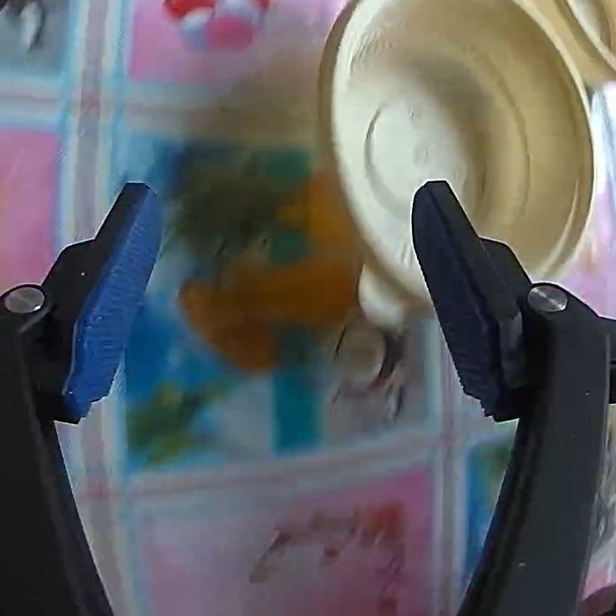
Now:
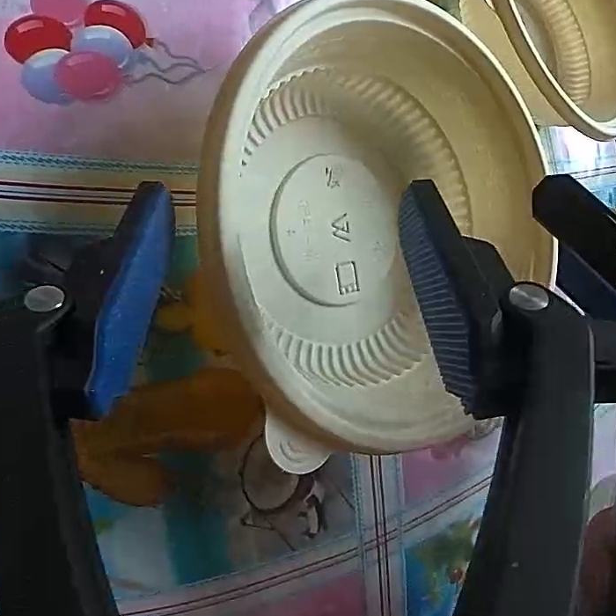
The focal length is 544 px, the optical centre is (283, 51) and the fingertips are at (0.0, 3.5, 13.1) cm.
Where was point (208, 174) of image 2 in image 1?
[321, 106]
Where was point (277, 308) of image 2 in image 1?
[371, 214]
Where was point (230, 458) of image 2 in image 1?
[328, 337]
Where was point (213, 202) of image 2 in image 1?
[323, 127]
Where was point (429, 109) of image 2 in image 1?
[493, 64]
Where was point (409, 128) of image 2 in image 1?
[477, 79]
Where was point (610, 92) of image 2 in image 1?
out of view
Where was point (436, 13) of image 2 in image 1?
out of view
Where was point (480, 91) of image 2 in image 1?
[535, 52]
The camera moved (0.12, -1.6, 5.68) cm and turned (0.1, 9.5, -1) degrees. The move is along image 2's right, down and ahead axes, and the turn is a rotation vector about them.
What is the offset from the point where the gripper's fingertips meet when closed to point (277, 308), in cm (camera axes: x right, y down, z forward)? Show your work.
Match in image 1: (371, 214)
Lens distortion: too large to triangulate
Estimated depth ≈ 16.4 cm
Right of the camera ≈ -0.2 cm
Down from the camera ≈ 8.4 cm
Offset = (right, down, depth) − fingertips = (-0.2, 8.4, 16.4) − (0.0, 3.5, 13.1) = (-0.2, 4.9, 3.3) cm
If I closed now, would that point be between the fingertips? no
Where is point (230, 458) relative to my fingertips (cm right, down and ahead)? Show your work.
Match in image 1: (328, 337)
Lens distortion: too large to triangulate
Estimated depth ≈ 13.4 cm
Right of the camera ≈ -1.7 cm
Down from the camera ≈ 12.7 cm
Offset = (right, down, depth) − fingertips = (-1.7, 12.7, 13.4) − (0.0, 3.5, 13.1) = (-1.7, 9.2, 0.3) cm
If I closed now, would that point be between the fingertips? no
